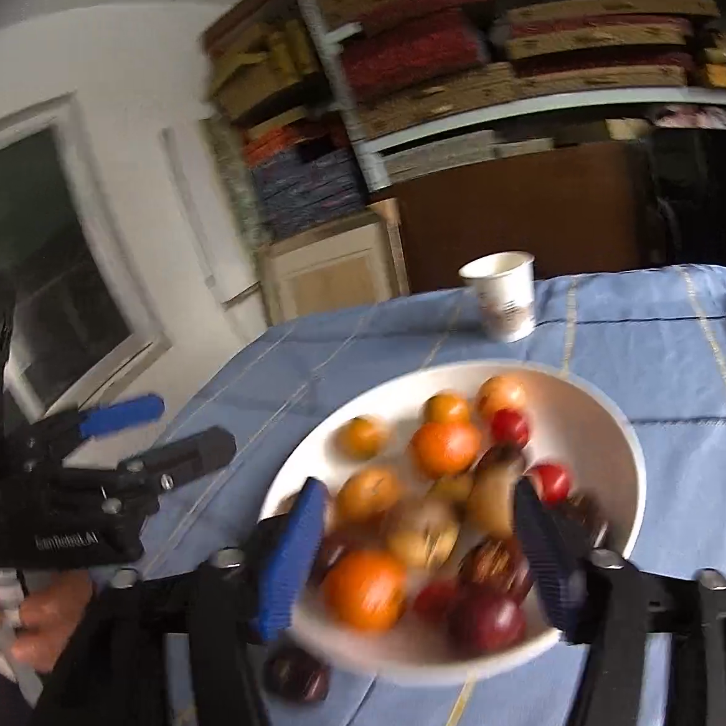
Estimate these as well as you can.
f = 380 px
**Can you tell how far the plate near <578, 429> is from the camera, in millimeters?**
250mm.

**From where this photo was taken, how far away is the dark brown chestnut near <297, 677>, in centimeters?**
15.4cm.

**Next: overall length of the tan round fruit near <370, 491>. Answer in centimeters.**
4.4cm.

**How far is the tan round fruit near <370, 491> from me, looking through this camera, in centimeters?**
22.9cm.

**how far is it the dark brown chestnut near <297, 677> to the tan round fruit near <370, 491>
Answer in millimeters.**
123mm.

